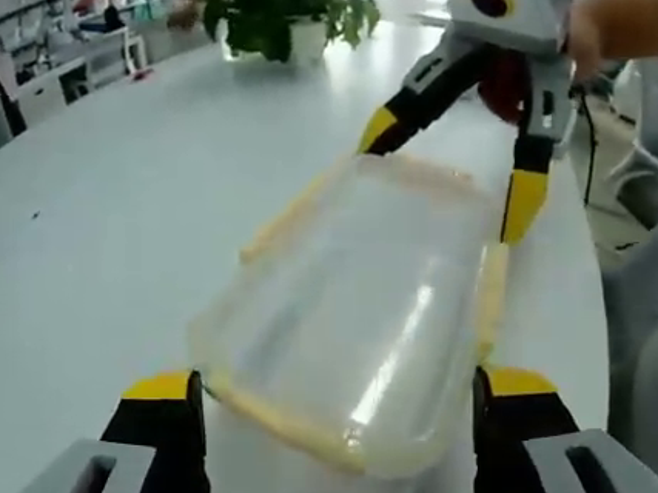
Q: How far back from the lens is the white table at 68,234? It may not be in the frame, in which case answer "null".
A: 10.4 inches
Q: Find a potted plant and give the pixel. It may not be in the frame, in which case answer "null".
A: 284,3
